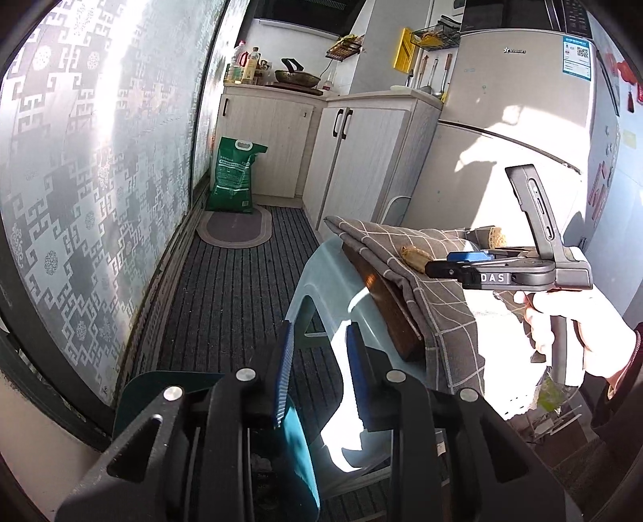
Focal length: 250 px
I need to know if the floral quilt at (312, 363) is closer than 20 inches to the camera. can't see any floral quilt
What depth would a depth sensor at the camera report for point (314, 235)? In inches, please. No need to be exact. ~50 inches
